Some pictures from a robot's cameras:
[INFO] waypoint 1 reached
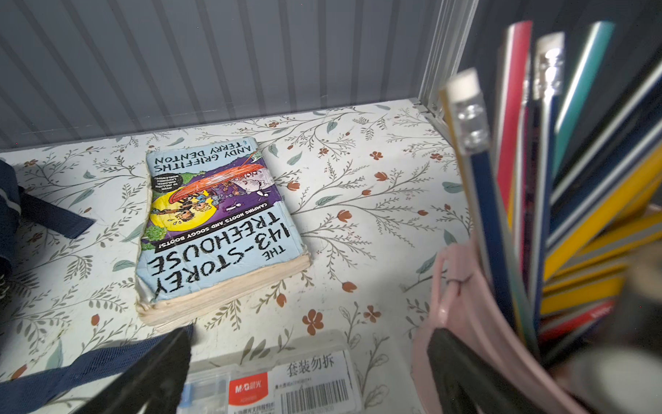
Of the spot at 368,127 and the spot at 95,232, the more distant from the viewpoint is the spot at 368,127.
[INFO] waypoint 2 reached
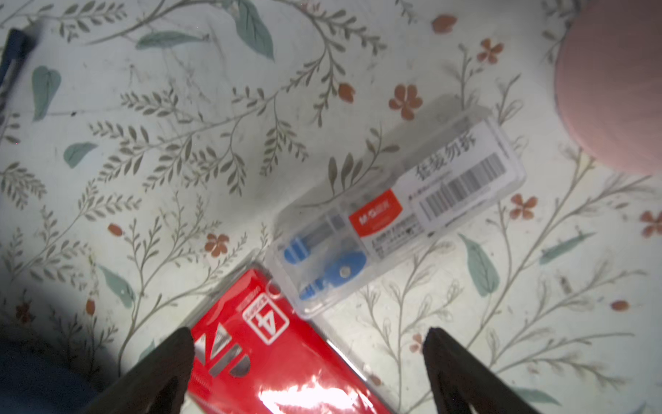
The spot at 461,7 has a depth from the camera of 12.6 cm.
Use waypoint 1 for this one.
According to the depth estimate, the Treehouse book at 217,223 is 22.2 cm from the camera.
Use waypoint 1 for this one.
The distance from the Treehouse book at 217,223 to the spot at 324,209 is 10.9 cm.
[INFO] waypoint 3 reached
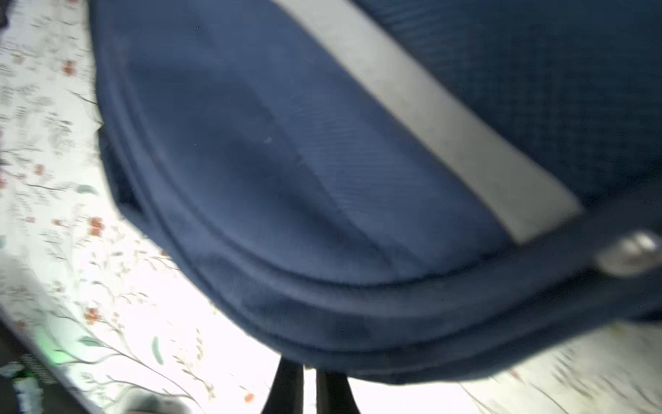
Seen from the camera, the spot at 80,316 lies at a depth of 21.6 cm.
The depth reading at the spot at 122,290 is 21.0 cm.
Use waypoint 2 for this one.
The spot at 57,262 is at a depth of 14.1 cm.
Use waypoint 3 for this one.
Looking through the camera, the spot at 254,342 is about 19.0 cm away.
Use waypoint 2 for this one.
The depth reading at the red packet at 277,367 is 14.0 cm.
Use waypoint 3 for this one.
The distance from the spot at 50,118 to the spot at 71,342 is 21.5 cm.
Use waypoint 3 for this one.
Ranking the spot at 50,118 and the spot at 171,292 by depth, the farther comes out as the spot at 50,118.
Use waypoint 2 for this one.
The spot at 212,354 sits 13.9 cm from the camera.
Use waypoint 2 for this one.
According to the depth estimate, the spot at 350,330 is 14.5 cm from the camera.
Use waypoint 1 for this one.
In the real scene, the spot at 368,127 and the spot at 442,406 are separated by 33.5 cm, point to point.
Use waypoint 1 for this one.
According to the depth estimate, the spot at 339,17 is 36.3 cm from the camera.
